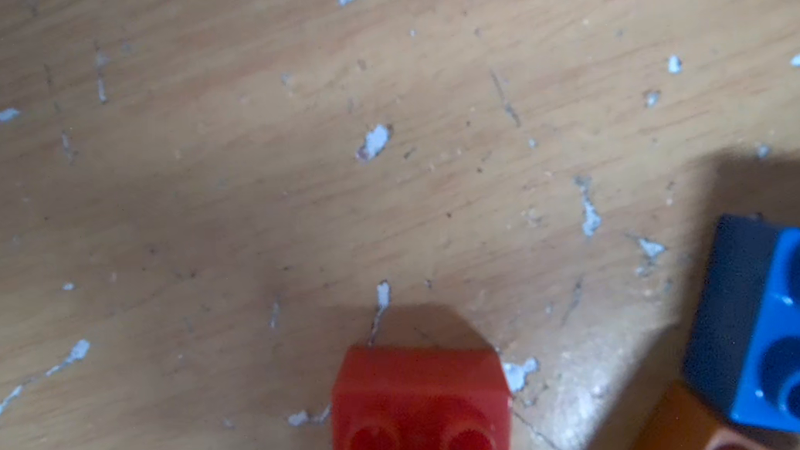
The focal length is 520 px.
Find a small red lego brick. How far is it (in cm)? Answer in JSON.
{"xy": [422, 421], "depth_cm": 9.1}
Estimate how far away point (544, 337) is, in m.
0.105
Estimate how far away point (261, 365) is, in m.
0.109
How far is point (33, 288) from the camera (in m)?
0.107
